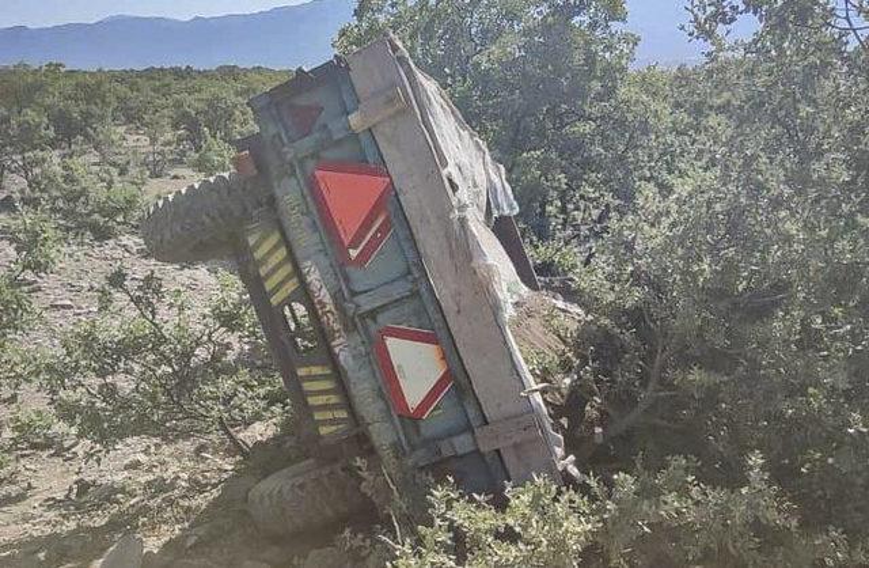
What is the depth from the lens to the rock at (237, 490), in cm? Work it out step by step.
Edges: (246, 474), (228, 503)
Physical size parallel to the image plane ~ 25.4 cm
Size in pixels = sqrt((246 - 228)**2 + (503 - 474)**2) = 34 px
Focal length ~ 780 px
Depth = focal length * physical size / size in pixels = 780 * 25.4 / 34 = 582.7 cm
